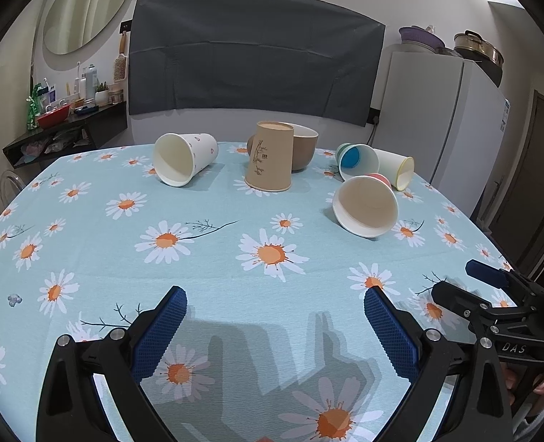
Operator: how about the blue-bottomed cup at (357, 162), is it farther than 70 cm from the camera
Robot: Nope
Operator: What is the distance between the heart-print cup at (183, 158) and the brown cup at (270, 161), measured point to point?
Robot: 11.6 cm
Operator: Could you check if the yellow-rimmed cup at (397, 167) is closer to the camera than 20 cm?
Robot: Nope
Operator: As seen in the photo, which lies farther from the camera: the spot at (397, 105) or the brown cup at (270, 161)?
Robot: The spot at (397, 105)
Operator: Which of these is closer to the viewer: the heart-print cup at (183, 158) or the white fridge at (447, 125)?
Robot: The heart-print cup
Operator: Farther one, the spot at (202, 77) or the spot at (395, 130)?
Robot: The spot at (395, 130)
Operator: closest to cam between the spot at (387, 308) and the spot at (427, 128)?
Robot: The spot at (387, 308)
